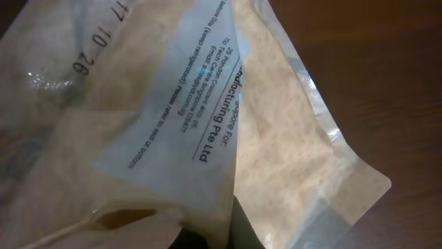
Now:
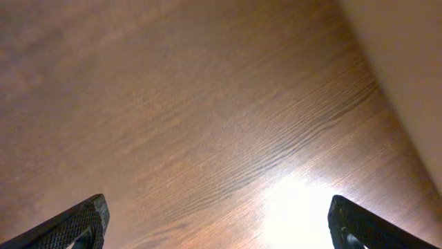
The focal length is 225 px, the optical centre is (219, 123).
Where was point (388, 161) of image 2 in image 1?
out of view
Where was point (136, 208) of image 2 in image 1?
out of view
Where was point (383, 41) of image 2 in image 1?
out of view
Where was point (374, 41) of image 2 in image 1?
out of view
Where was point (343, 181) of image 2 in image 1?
out of view
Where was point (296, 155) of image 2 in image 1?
out of view
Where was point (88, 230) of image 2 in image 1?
on the gripper
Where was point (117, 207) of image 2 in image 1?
out of view
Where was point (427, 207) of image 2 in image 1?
out of view
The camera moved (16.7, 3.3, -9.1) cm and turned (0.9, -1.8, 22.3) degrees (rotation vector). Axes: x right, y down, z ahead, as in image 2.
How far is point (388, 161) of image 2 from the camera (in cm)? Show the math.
Same point in image 1: out of view, so can't triangulate
Depth by eye ≈ 36.5 cm
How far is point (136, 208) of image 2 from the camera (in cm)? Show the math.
Same point in image 1: out of view, so can't triangulate
Depth by eye ≈ 31.5 cm
